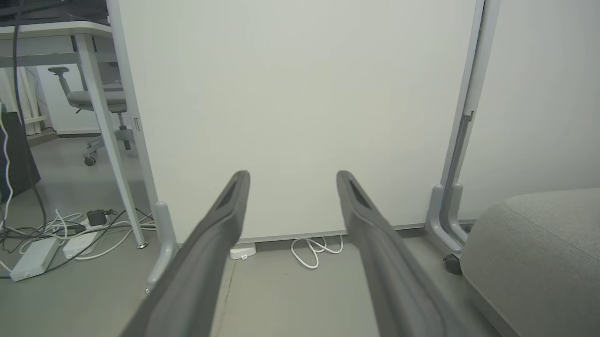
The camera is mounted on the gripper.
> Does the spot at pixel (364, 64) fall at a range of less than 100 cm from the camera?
Yes.
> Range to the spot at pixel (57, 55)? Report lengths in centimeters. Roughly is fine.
Approx. 77 cm.
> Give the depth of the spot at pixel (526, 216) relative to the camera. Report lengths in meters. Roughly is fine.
Approx. 0.47 m.
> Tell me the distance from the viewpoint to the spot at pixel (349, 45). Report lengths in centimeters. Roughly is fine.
Approx. 63 cm.
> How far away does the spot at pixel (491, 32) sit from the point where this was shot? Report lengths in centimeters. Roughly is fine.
Approx. 66 cm.
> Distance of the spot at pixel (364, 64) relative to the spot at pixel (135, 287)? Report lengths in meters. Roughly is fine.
Approx. 0.98 m.
